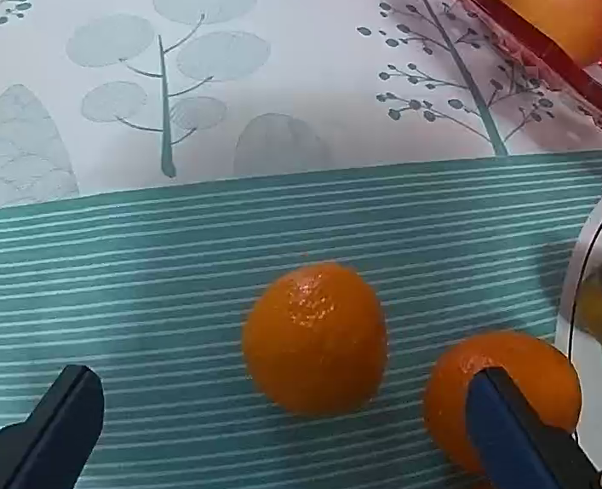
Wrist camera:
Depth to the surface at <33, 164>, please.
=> 17.1 cm
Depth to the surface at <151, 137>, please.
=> 18.0 cm
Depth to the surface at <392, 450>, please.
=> 15.2 cm
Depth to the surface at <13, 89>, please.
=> 18.1 cm
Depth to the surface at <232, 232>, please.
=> 17.1 cm
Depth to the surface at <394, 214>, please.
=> 18.1 cm
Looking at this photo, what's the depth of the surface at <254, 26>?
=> 20.5 cm
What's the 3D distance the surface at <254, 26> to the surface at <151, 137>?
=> 6.8 cm
